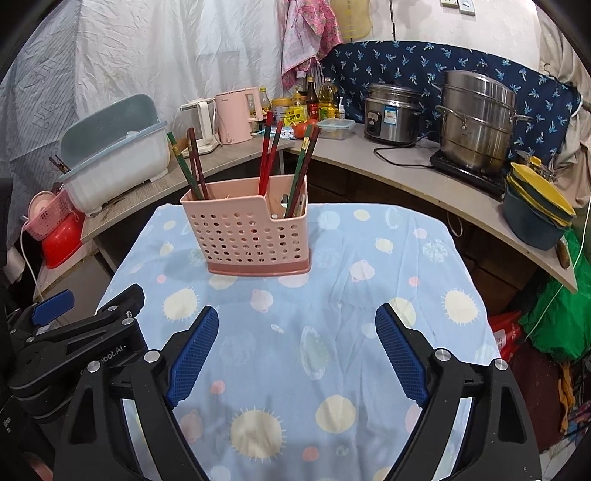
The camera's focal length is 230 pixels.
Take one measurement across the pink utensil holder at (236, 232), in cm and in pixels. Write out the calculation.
True size ≈ 15.8 cm
Edges: (242, 179), (249, 276)
Apparent size = √((249 − 242)² + (276 − 179)²) = 97 px
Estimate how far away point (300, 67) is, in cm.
100.1
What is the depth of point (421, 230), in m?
0.414
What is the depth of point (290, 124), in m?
0.967
